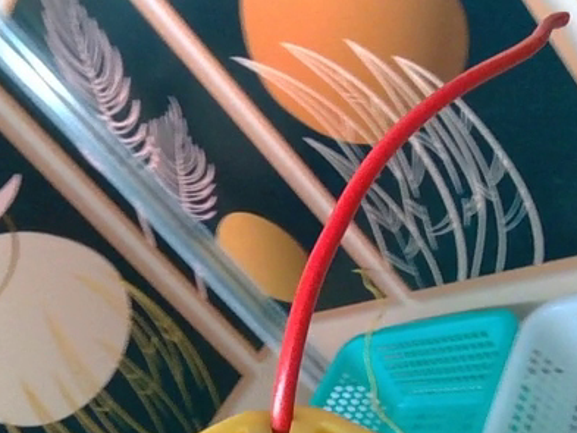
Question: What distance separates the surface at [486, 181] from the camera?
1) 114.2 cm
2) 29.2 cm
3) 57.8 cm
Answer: 3)

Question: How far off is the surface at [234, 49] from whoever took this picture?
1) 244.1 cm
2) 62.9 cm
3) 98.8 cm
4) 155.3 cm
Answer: 2)

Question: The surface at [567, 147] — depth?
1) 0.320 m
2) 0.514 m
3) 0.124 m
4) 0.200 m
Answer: 2)

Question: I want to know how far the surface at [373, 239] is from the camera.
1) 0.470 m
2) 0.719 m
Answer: 2)

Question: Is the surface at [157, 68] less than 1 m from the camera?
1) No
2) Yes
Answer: 2)

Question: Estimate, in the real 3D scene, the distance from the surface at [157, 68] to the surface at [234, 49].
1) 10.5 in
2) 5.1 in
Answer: 2)

